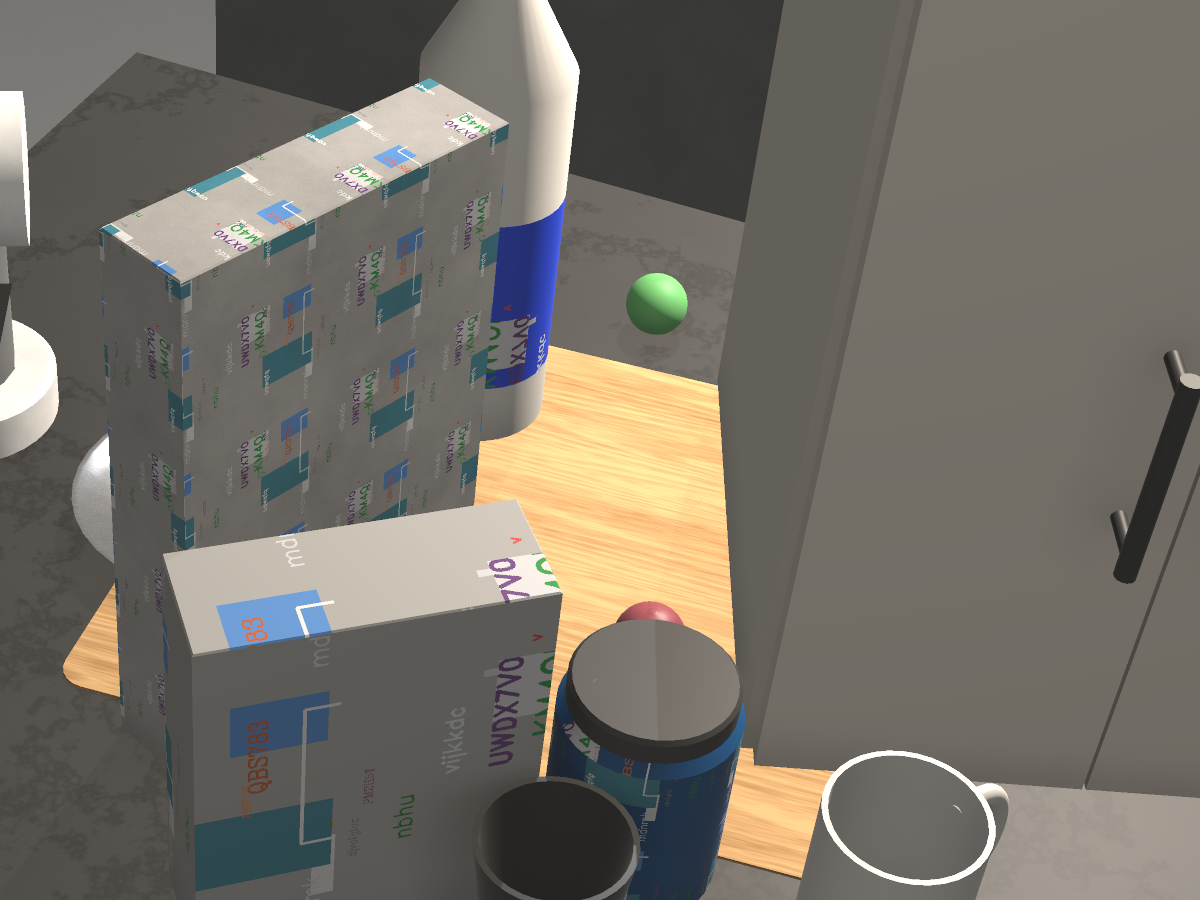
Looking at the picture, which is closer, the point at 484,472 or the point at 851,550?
the point at 851,550

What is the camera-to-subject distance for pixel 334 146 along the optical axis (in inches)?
39.43

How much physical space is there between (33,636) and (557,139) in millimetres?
389

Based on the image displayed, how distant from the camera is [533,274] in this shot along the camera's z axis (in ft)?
4.167

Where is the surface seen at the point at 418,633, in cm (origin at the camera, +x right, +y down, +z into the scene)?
(-7.6, 7.7, 92.5)

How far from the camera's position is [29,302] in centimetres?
139.7

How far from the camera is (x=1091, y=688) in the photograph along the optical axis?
111.4 cm

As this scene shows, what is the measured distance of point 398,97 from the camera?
104.0 cm

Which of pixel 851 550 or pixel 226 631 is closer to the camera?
pixel 226 631

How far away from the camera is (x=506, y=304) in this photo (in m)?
1.273

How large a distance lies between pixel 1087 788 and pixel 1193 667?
0.322ft

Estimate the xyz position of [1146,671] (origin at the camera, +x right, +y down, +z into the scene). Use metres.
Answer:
(0.273, 0.111, 1.107)

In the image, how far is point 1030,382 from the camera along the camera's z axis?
991 mm

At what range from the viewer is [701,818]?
40.35 inches

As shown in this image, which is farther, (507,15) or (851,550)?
(507,15)

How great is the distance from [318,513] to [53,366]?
302 millimetres

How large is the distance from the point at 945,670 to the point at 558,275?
0.481m
